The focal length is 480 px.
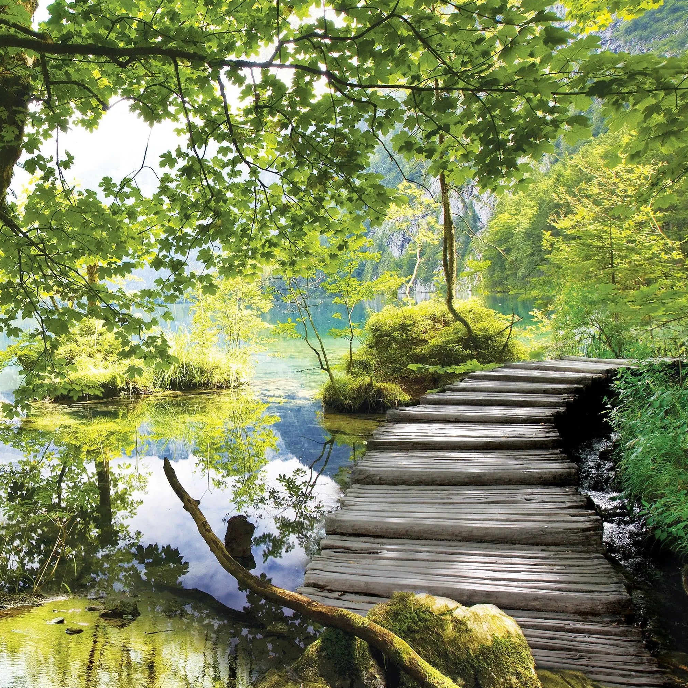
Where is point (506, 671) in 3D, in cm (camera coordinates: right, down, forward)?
(76, 154, 237)

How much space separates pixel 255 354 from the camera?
1678 centimetres

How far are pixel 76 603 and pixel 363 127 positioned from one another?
5.04 metres

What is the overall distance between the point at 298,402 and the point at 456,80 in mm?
10226

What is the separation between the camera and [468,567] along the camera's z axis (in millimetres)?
3244

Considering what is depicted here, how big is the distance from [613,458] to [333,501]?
162 inches

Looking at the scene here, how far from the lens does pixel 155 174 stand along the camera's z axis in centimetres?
309

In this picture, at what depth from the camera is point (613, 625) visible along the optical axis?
280 centimetres

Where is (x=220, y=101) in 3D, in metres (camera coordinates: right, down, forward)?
(-0.95, -1.85, 3.50)

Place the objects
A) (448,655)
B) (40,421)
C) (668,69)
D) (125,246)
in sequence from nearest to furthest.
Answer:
(668,69) → (448,655) → (125,246) → (40,421)

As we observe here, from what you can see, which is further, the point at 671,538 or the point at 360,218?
the point at 671,538

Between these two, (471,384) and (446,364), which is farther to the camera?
(446,364)

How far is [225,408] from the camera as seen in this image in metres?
11.6

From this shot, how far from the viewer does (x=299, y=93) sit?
2790 millimetres

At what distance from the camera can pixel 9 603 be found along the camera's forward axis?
385cm

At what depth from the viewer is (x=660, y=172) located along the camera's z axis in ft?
9.74

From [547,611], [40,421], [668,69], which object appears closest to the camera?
[668,69]

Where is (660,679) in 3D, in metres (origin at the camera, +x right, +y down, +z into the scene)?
(1.54, 1.63, 2.51)

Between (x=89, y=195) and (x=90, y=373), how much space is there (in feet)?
35.0

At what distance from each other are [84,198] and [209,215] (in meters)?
1.06

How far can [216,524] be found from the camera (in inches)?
219

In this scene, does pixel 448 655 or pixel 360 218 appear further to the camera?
pixel 360 218

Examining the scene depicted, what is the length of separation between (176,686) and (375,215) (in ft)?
10.5
